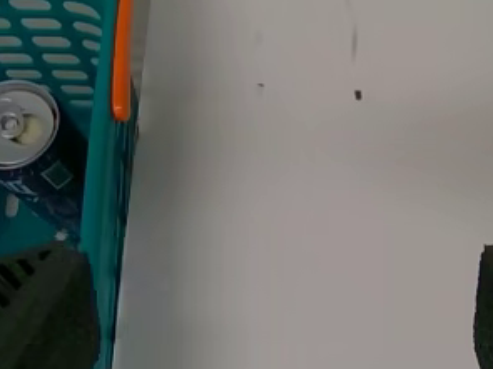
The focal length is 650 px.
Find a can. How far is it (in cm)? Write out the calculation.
Location: (17, 134)
Edge pixels: (5, 188), (71, 122)
Size in pixels = sqrt((71 - 5)**2 + (188 - 122)**2) = 93 px
Physical size ~ 5.2 cm
Depth = focal length * physical size / size in pixels = 650 * 5.2 / 93 = 36.3 cm
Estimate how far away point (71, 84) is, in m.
0.475
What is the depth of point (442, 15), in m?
0.406
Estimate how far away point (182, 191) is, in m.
0.363
